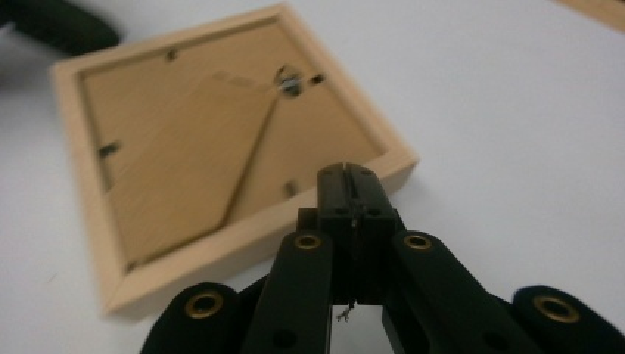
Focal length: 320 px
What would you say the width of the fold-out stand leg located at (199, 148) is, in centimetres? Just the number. 6.2
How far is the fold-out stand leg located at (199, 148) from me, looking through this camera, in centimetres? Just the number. 12.5
